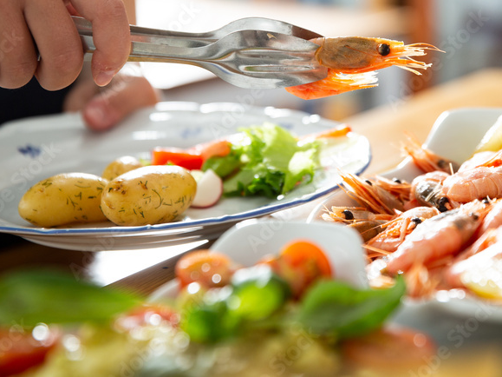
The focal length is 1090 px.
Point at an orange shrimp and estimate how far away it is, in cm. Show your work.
Pixel: (359, 63)
Endpoints: (286, 88), (440, 49)
Size in pixels = √((440 - 286)² + (88 - 49)²) = 159 px
Real size ≈ 10.0 cm
Distance from the camera = focal length × real size / size in pixels = 1090 × 10.0 / 159 = 68.6 cm
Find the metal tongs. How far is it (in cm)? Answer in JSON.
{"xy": [219, 51], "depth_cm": 65.8}
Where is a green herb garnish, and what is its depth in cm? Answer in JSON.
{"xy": [46, 299], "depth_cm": 41.6}
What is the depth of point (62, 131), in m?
0.830
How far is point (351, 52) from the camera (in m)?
0.676
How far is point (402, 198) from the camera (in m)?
0.658
